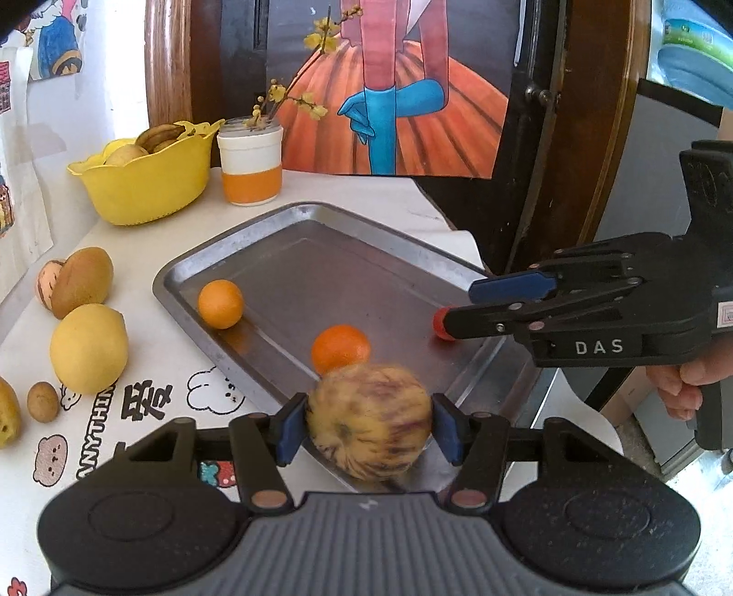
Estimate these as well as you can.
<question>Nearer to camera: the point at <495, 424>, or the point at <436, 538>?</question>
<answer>point at <436, 538></answer>
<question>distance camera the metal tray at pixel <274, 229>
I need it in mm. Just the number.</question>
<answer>324</answer>
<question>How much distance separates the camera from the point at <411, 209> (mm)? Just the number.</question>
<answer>401</answer>
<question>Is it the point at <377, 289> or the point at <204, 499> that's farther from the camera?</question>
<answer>point at <377, 289></answer>
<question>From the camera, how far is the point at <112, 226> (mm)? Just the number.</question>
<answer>338</answer>
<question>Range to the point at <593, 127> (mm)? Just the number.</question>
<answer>561</answer>
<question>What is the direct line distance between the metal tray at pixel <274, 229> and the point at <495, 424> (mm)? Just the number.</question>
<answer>292</answer>
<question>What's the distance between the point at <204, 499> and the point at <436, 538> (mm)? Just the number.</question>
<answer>44</answer>
